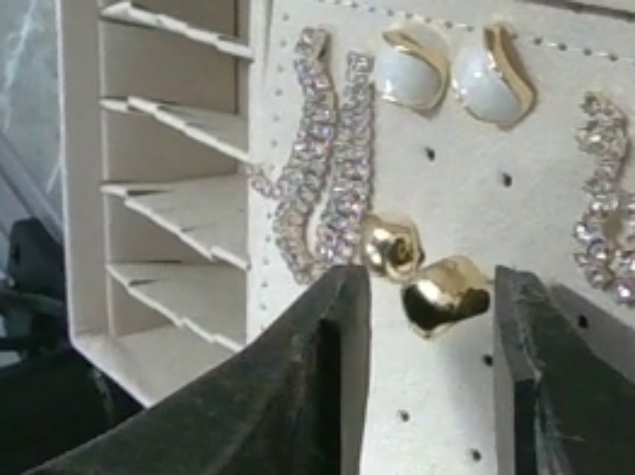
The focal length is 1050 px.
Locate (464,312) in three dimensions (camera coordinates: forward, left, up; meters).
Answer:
(0.156, -0.022, -0.011)

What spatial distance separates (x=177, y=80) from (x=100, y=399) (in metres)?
0.203

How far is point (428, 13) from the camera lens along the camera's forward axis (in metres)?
0.158

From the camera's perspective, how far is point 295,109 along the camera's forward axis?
18.7 centimetres

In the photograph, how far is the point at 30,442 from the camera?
40.6 cm

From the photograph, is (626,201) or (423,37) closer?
(626,201)

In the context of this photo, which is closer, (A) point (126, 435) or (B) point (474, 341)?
(A) point (126, 435)

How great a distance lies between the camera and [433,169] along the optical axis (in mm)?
161

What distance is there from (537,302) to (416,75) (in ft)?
0.156

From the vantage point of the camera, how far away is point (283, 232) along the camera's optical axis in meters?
0.191

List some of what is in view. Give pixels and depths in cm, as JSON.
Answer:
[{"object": "round gold stud", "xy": [389, 239], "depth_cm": 17.0}]

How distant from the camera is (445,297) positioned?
15.6 cm

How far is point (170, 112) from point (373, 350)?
0.081 m

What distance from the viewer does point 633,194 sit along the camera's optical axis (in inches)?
5.14

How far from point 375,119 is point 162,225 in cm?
9.8

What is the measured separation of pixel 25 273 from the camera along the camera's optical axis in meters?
0.492

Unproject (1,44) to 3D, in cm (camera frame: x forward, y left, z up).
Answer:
(49.8, 14.2, 8.9)
